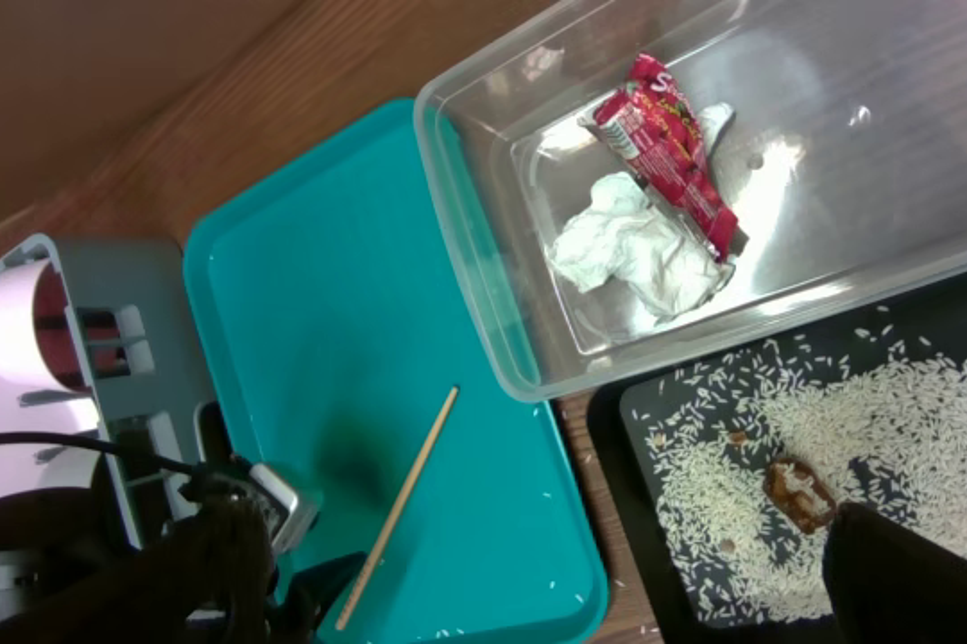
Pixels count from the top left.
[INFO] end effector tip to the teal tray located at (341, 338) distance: 416mm
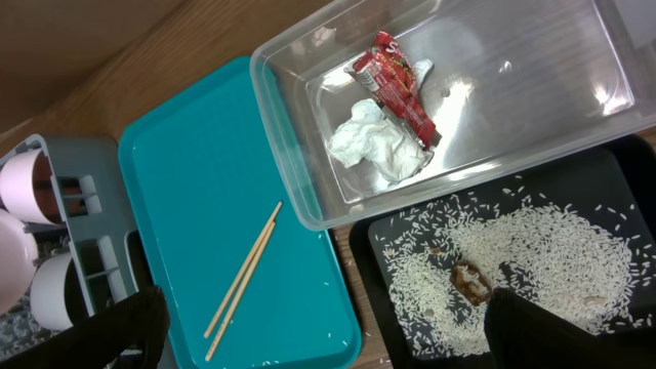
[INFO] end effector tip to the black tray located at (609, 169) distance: 332mm
